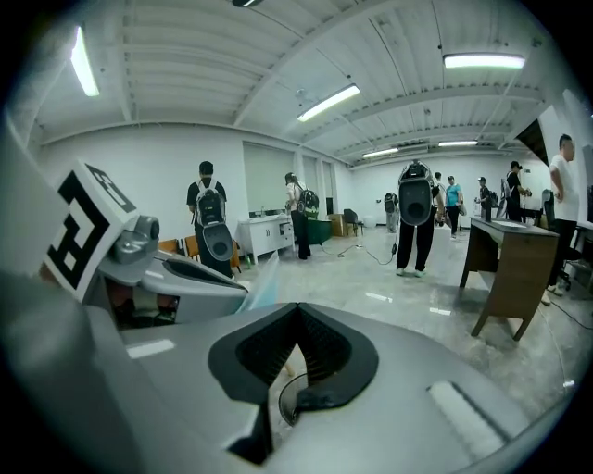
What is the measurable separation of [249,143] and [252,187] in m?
1.016

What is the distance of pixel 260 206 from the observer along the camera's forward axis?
9.941 feet

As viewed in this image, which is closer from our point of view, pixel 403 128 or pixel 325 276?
pixel 325 276

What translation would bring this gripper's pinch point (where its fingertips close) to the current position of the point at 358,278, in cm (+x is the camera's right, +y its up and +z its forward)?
(72.1, -49.0, 147.8)

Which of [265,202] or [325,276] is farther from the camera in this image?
[265,202]

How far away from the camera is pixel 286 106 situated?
2022 mm

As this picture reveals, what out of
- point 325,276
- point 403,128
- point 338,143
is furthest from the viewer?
point 338,143

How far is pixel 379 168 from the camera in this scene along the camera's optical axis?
423.1 centimetres

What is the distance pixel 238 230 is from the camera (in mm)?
2577

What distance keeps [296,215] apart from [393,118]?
10.234ft

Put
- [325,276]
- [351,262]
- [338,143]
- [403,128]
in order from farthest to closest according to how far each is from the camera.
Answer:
[338,143] > [403,128] > [351,262] > [325,276]

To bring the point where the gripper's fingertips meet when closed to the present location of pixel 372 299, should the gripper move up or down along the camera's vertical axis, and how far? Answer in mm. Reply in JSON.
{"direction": "down", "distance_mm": 563}

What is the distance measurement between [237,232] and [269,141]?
2240 mm

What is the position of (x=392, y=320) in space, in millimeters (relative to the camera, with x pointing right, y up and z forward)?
(707, -664, 843)

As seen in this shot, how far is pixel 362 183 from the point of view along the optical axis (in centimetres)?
476.2

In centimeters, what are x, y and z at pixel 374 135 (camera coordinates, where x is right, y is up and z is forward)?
(207.4, 271.5, 309.7)

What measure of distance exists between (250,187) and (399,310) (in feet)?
10.250

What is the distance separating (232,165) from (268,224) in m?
1.371

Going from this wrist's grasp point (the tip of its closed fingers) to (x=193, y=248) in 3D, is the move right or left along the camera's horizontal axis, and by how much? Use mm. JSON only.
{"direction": "left", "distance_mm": 1602}

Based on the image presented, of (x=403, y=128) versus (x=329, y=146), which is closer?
(x=403, y=128)

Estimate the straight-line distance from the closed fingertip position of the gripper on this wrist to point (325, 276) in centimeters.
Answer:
174.4

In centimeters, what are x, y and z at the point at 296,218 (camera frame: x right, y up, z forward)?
(-4.4, 26.7, 232.9)

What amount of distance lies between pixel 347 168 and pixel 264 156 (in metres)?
3.503

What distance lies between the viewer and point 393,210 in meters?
3.864

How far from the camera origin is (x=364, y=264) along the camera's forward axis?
1938mm

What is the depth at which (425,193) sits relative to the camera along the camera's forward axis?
1008mm

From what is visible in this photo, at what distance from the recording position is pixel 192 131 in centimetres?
175.5
